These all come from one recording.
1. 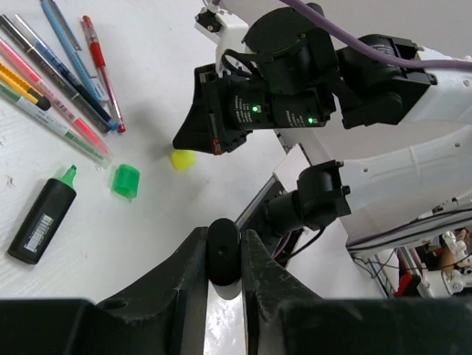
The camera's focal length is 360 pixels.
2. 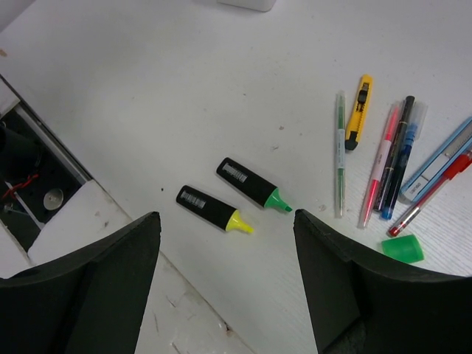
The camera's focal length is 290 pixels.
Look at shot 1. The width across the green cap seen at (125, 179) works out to 2.7 cm.
